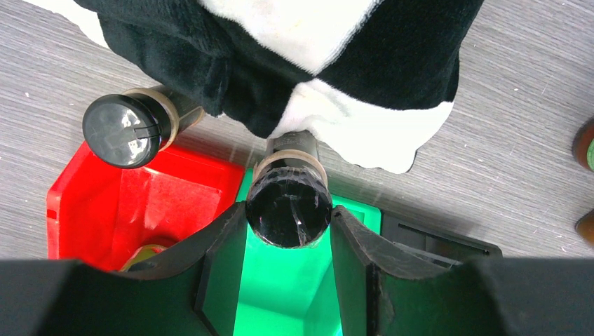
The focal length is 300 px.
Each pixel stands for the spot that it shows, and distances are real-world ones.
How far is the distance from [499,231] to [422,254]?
0.353 ft

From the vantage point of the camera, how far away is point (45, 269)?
0.032m

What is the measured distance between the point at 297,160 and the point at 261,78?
51mm

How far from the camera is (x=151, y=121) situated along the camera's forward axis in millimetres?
158

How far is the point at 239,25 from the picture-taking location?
0.130m

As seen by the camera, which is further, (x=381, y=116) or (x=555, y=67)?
(x=555, y=67)

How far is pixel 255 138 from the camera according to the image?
267mm

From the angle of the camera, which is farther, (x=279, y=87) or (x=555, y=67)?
(x=555, y=67)

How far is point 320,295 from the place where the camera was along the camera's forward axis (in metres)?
0.313

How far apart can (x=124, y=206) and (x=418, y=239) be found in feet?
0.900

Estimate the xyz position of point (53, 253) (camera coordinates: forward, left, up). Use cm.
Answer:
(21.8, 18.0, -6.3)

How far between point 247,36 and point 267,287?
0.269 meters

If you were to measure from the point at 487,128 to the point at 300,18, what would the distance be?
22.5cm

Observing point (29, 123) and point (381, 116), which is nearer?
point (381, 116)

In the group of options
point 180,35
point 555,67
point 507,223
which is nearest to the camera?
point 180,35

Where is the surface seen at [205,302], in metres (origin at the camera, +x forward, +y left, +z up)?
(0.075, 0.023, -0.034)

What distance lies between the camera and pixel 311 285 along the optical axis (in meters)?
0.325

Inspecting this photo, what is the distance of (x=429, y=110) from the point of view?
185 mm

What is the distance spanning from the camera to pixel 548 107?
25.7 cm

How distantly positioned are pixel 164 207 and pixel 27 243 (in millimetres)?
161

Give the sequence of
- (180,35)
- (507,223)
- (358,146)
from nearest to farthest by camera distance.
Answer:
(180,35)
(358,146)
(507,223)

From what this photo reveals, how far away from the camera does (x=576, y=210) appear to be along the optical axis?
0.295m

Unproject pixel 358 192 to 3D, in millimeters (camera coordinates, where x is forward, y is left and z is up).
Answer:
(288, -58, -23)
